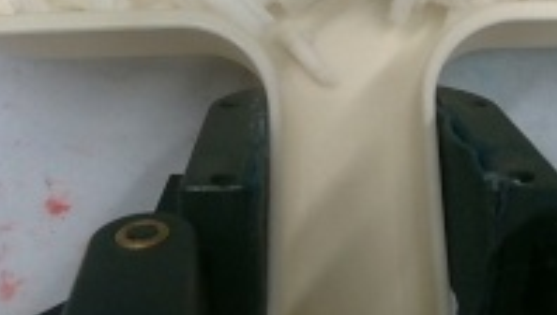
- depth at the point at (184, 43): 0.10 m
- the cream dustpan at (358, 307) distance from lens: 0.09 m
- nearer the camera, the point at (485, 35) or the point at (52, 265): The point at (485, 35)
